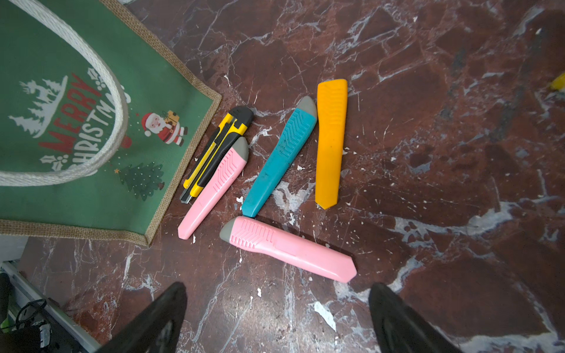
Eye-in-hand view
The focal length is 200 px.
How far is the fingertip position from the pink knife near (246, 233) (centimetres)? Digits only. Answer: 14.3
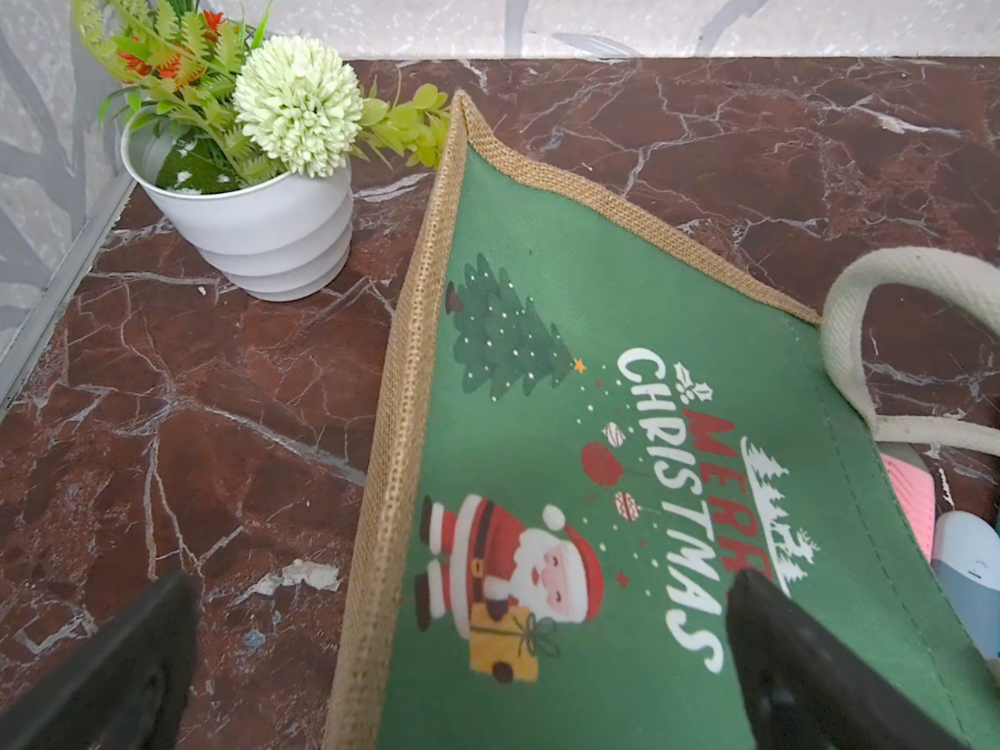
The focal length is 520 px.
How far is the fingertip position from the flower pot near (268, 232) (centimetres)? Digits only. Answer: 25.6
